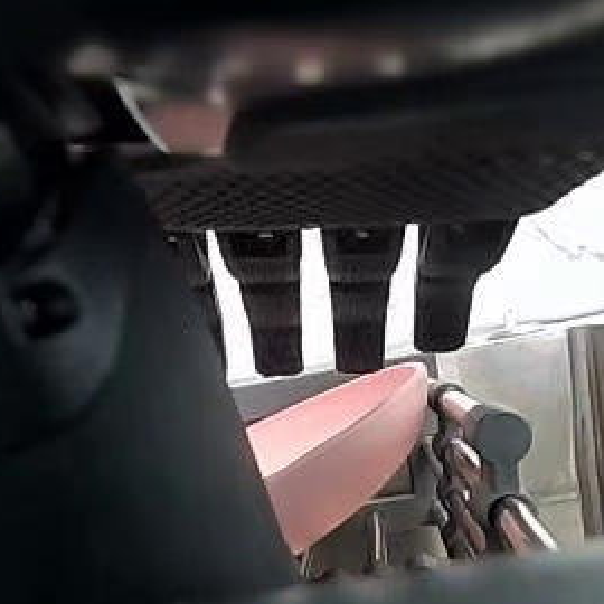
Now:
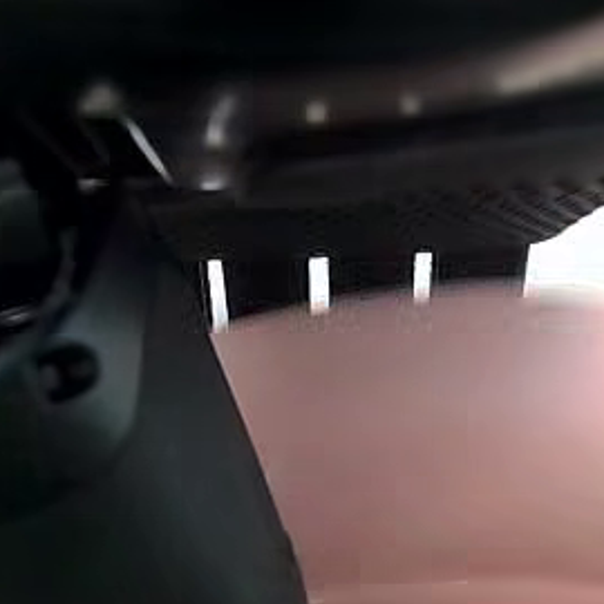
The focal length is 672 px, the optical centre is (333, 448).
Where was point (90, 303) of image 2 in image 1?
on the gripper
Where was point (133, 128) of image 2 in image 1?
on the gripper
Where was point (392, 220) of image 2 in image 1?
on the gripper
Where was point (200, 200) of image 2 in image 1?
on the gripper
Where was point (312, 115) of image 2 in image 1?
on the gripper
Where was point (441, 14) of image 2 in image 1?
on the gripper
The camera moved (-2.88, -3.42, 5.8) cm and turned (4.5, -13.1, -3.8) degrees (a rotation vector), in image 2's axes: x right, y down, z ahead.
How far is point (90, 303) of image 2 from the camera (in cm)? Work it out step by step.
In image 1: it moves with the camera, so can't triangulate
Depth ≈ 5.2 cm
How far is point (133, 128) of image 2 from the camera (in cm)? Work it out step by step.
In image 1: it moves with the camera, so can't triangulate
Depth ≈ 5.2 cm
